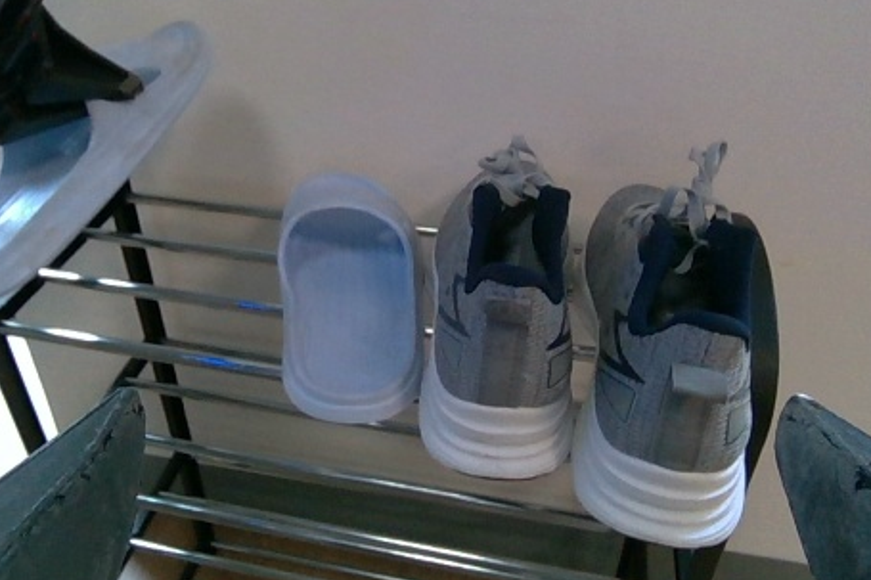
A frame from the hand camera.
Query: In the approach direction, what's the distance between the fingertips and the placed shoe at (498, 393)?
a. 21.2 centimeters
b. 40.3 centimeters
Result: a.
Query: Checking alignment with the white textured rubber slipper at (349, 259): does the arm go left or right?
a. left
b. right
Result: a.
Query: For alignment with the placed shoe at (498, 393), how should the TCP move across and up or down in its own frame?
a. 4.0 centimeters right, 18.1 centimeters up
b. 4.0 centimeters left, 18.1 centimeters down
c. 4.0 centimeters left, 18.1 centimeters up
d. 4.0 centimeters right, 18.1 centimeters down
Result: d.
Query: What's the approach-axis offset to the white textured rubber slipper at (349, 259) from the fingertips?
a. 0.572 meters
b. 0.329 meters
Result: b.
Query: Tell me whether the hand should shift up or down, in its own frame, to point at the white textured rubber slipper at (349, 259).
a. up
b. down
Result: b.
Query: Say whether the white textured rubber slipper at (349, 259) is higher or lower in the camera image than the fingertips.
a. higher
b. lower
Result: a.
